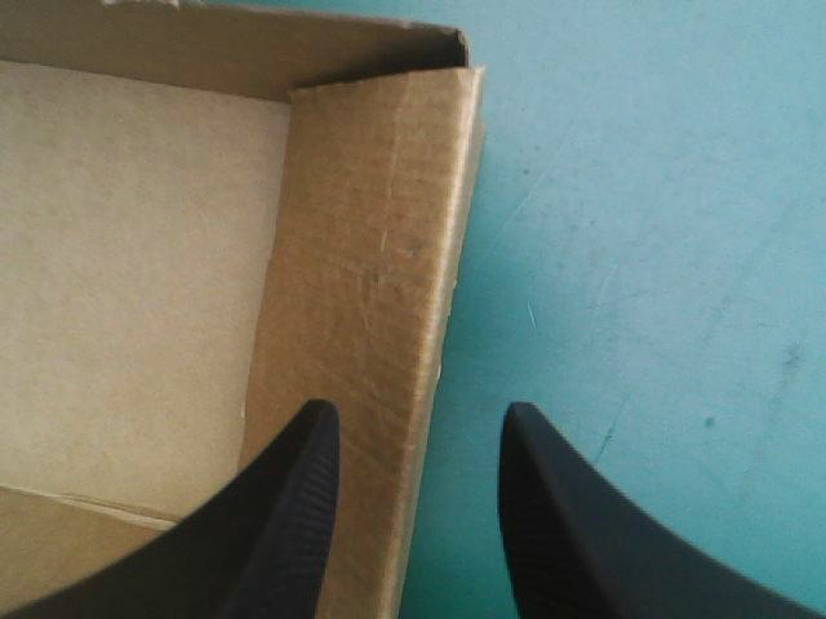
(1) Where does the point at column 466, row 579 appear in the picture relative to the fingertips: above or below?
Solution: below
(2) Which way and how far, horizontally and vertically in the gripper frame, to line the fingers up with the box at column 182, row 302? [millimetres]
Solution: 93 mm to the left; 25 mm down
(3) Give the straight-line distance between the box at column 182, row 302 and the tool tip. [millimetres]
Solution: 163 mm
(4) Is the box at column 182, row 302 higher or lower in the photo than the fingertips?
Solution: higher
